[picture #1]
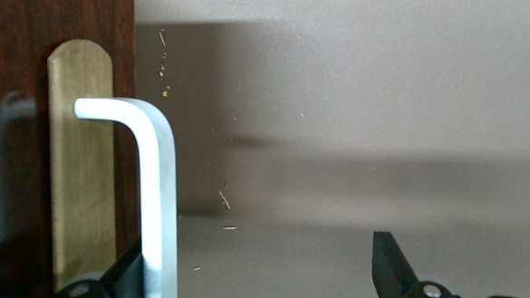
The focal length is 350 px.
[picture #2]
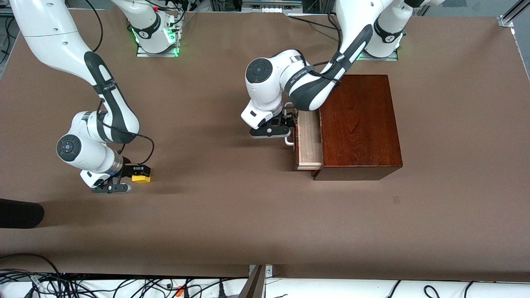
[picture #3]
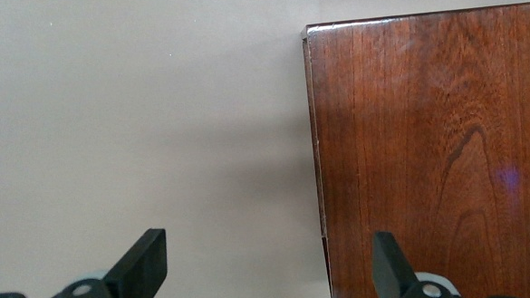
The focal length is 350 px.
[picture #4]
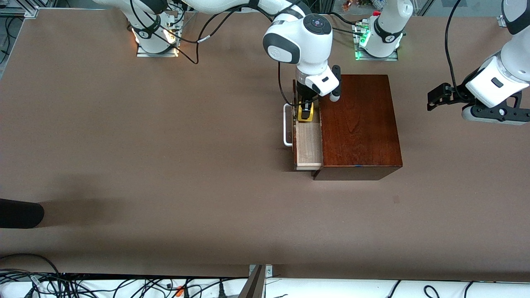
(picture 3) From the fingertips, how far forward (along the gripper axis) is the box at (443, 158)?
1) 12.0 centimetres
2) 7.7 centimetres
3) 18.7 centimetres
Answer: 3
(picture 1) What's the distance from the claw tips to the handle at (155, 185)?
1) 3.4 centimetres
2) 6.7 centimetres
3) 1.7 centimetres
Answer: 2
